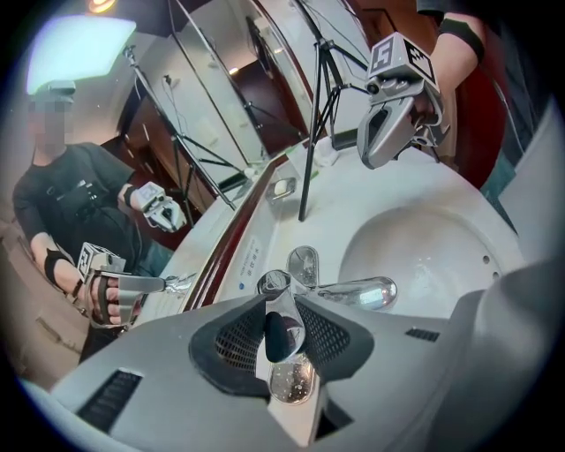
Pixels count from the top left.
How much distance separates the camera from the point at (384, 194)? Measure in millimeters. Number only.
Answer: 301
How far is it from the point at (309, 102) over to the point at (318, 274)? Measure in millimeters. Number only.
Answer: 762
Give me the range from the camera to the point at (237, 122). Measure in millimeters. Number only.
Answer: 640
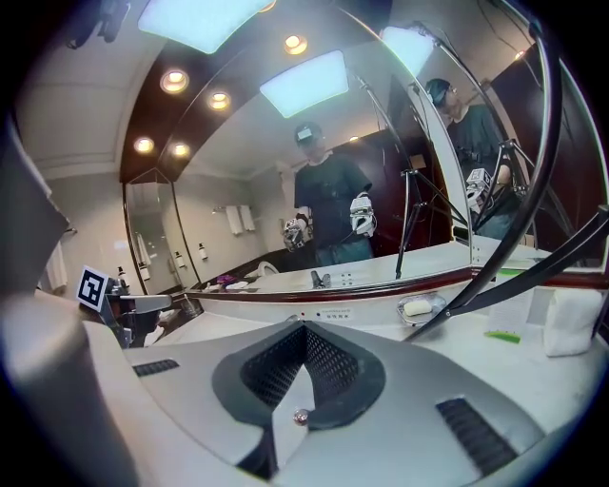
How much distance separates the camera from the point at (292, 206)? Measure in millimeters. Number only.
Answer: 2035
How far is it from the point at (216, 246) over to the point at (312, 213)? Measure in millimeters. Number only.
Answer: 1203
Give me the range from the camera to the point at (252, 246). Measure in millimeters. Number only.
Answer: 1957
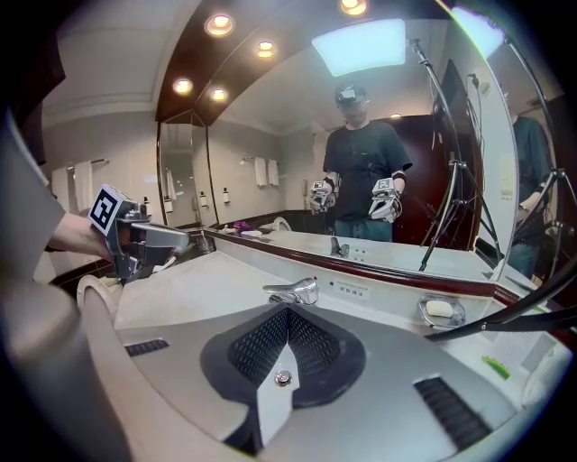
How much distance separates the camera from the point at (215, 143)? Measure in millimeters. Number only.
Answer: 1245
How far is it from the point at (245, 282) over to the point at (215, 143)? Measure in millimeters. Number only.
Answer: 1556
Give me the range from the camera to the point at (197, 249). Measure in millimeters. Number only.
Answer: 918
